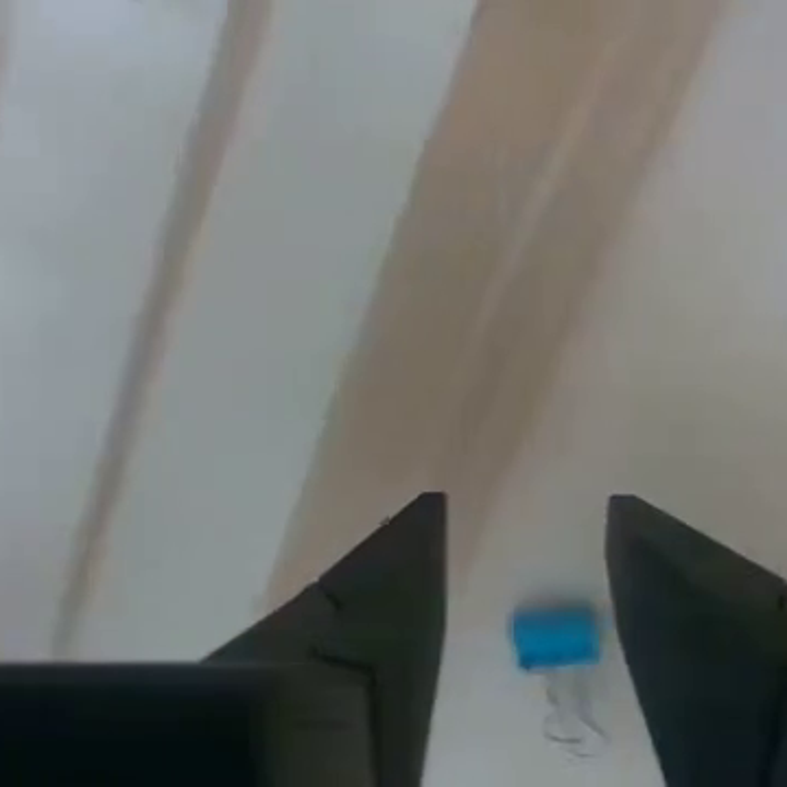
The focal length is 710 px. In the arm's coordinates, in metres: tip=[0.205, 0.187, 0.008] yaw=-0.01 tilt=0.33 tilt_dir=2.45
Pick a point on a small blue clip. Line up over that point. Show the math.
Small blue clip: pixel (551, 637)
Spot straight below the gripper: (549, 483)
Error right in the image ≈ 0.001 m
Error up in the image ≈ -0.029 m
Image right, in the arm's axes = (cos(yaw), sin(yaw)) = (cos(-0.01), sin(-0.01)) = (1.000, -0.010)
Image up, in the arm's axes = (-sin(yaw), cos(yaw)) = (0.010, 1.000)
Move = error right × image right + error up × image up = 0.001 × (1.000, -0.010) + (-0.029) × (0.010, 1.000) = (0.001, -0.029) m
Target = tip + move = (0.205, 0.187) + (0.001, -0.029) = (0.206, 0.158) m
Length of the move = √(0.001² + (-0.029)²) = 0.029 m
Lined up before the move (within 0.02 m)? 0.029 ≥ 0.02, so no
